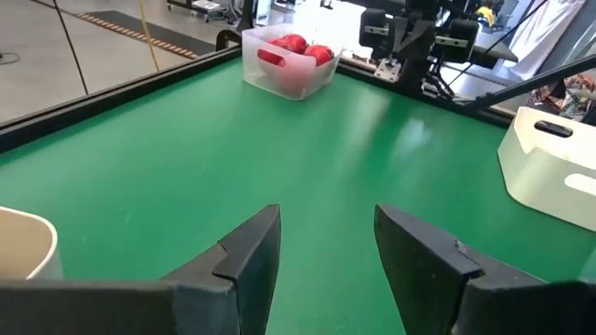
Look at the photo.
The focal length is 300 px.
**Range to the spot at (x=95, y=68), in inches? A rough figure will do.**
85 inches

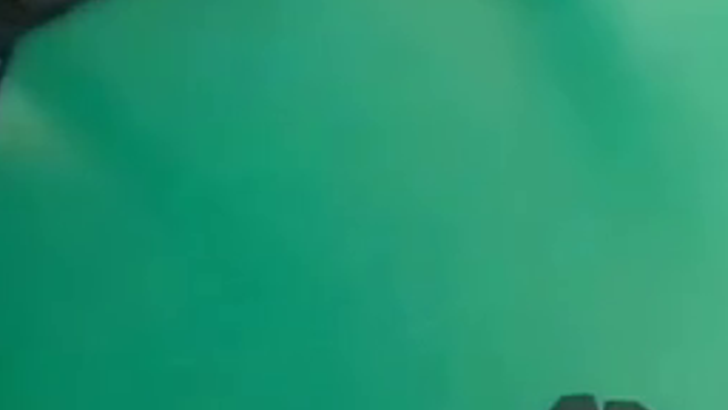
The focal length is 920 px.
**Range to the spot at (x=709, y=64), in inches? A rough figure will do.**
13 inches

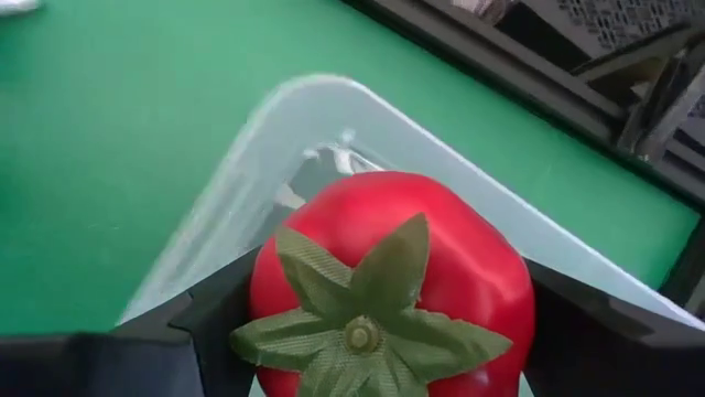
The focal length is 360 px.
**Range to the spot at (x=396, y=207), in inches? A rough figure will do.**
3 inches

